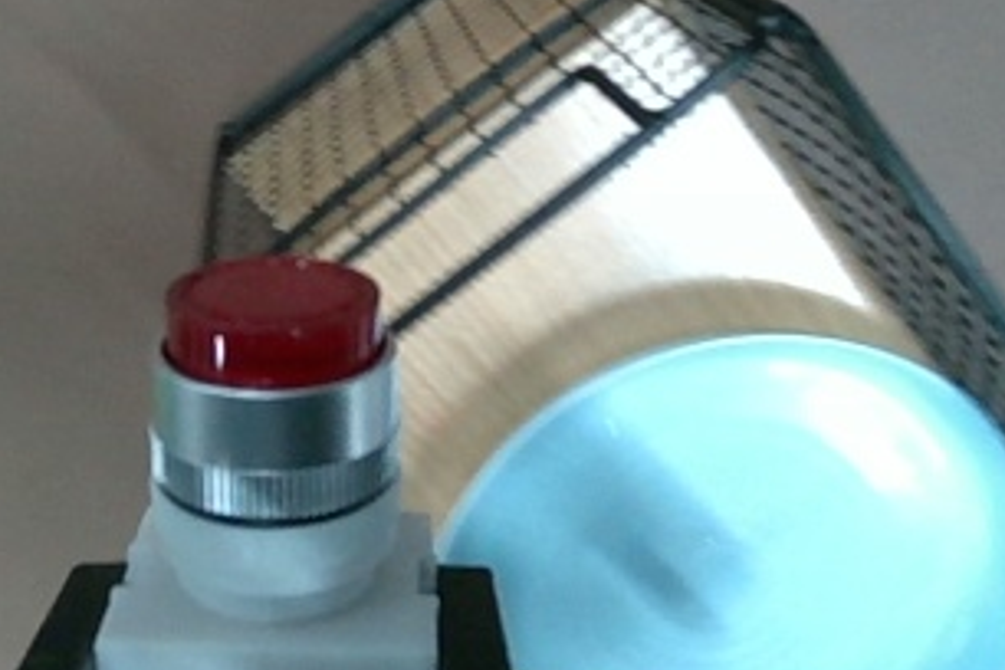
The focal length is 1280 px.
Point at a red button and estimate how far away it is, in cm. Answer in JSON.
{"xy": [287, 320], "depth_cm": 13.2}
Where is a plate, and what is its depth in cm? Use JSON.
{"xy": [753, 540], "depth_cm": 38.1}
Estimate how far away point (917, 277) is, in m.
0.301
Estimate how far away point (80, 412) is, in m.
0.533
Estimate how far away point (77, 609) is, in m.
0.146
